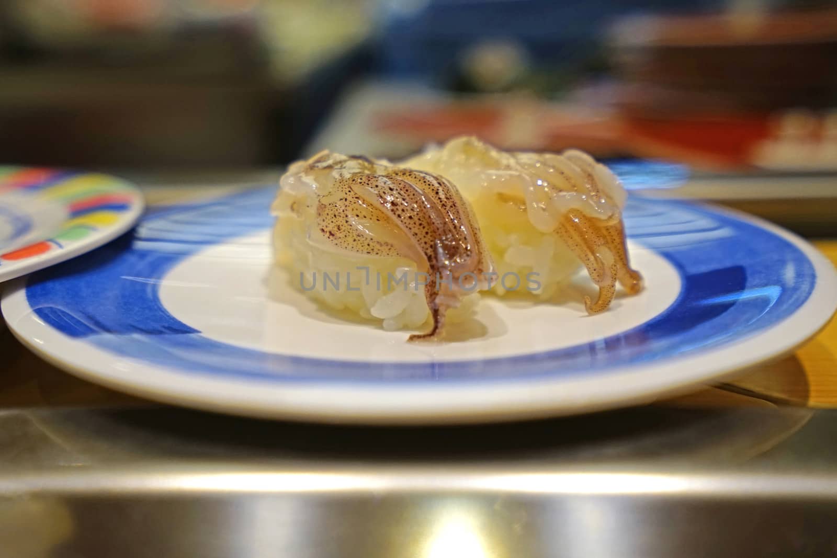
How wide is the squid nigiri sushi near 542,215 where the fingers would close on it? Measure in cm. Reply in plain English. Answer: The breadth of the squid nigiri sushi near 542,215 is about 3.3 cm.
